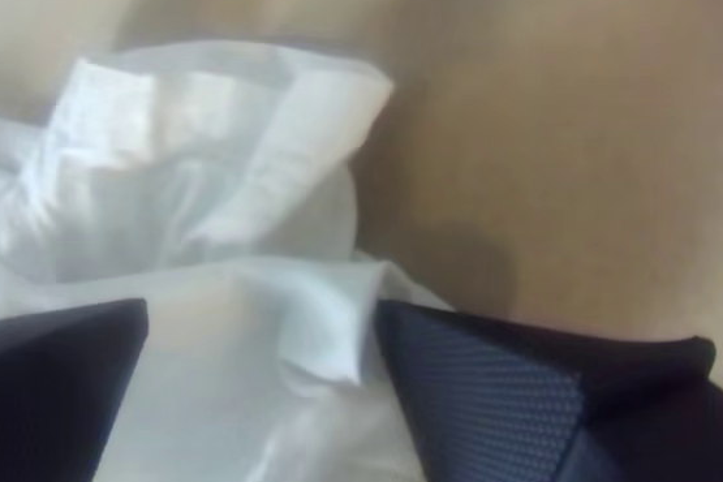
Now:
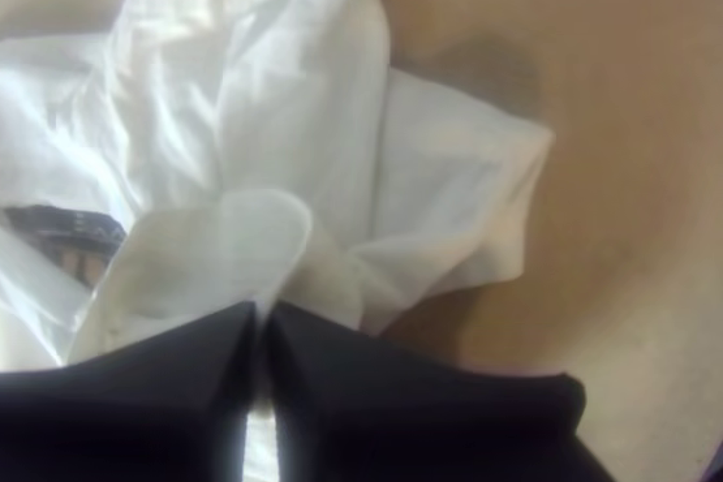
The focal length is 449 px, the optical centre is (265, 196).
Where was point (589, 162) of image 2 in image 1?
[611, 266]
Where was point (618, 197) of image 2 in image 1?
[640, 299]
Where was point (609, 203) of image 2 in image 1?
[630, 307]
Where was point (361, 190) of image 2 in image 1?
[361, 334]
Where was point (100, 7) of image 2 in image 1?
[34, 90]
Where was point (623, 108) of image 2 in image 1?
[648, 202]
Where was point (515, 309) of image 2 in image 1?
hidden
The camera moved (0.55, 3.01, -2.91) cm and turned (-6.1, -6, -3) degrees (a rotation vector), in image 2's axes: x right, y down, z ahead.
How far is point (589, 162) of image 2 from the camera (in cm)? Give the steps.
In image 1: (611, 266)
Lens distortion: too large to triangulate
Depth by eye ≈ 13.1 cm
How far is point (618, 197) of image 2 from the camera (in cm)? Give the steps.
In image 1: (640, 299)
Lens distortion: too large to triangulate
Depth by eye ≈ 12.7 cm
